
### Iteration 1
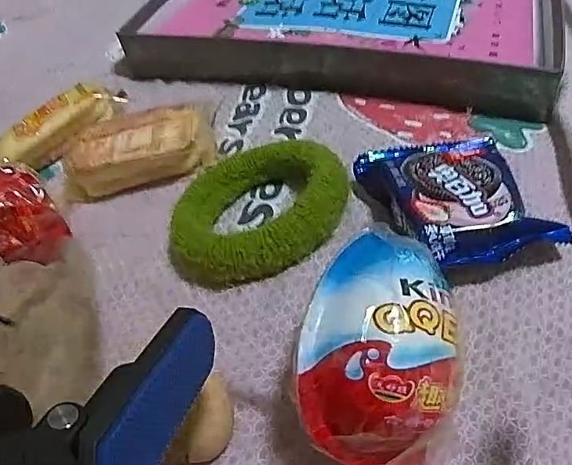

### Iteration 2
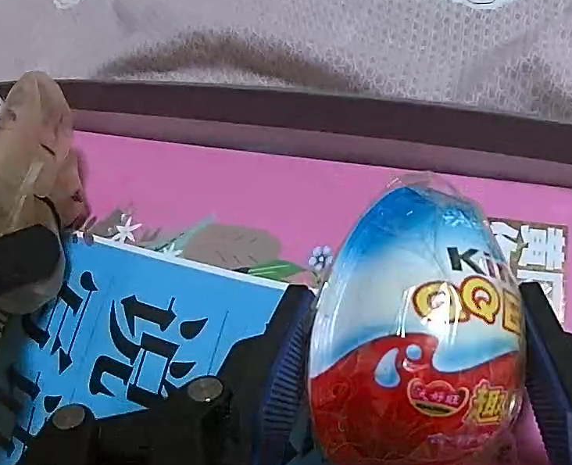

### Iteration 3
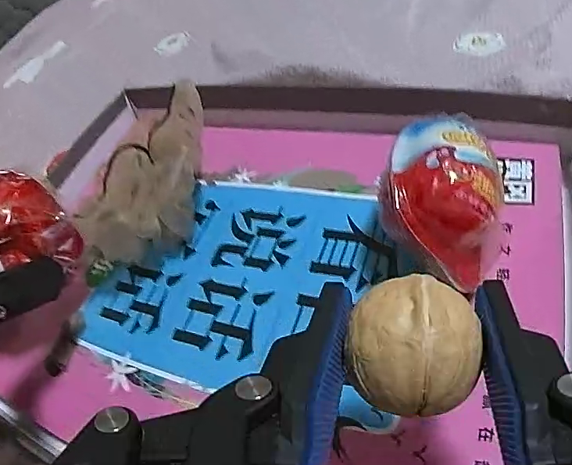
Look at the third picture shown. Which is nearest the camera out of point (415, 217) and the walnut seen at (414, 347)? The walnut seen at (414, 347) is nearer the lens.
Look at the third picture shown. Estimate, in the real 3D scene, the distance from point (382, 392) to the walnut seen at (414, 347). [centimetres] Close to 1.3 cm.
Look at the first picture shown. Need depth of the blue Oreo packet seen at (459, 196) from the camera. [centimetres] That's 17.9 cm.
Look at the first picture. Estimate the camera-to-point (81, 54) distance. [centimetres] Roughly 36.1 cm.
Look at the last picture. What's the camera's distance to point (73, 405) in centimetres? The depth is 20.1 cm.
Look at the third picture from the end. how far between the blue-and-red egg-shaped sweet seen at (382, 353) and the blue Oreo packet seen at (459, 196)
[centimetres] My estimate is 8.8 cm.
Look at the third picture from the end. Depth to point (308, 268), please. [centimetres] I'd say 19.5 cm.
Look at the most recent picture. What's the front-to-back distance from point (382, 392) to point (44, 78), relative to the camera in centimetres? Looks like 35.5 cm.
